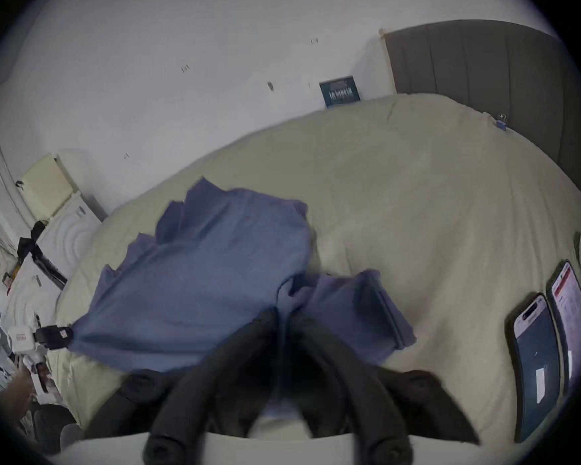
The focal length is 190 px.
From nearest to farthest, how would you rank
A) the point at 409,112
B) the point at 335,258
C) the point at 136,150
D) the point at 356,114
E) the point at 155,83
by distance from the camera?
the point at 335,258
the point at 409,112
the point at 356,114
the point at 155,83
the point at 136,150

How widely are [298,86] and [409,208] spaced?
2.746ft

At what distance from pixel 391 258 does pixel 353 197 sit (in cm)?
10.4

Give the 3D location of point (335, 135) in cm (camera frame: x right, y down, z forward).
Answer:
(11.3, -23.6, 41.6)

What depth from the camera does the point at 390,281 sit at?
6.17 inches

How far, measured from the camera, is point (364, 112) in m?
0.497

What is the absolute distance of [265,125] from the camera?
0.831 m

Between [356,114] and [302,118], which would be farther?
[302,118]

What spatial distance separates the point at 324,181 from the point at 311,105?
2.372 ft

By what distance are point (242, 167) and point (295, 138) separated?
0.574 feet

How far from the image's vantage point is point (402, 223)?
19.0 centimetres

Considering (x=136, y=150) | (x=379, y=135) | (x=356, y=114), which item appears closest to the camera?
(x=379, y=135)

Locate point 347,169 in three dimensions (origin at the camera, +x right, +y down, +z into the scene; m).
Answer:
(0.094, -0.103, 0.292)

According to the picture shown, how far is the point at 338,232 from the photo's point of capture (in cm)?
21.4

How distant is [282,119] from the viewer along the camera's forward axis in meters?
0.817

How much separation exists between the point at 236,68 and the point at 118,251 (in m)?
0.886

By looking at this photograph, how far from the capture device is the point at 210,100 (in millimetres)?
712

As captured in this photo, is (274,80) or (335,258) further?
(274,80)

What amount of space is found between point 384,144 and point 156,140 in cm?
110.8

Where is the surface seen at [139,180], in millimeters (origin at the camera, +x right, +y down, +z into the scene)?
(-991, -340, 947)

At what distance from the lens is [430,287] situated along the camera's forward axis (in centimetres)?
13.7

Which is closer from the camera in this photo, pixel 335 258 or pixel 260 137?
pixel 335 258

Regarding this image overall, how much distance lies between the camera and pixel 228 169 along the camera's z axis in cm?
51.5
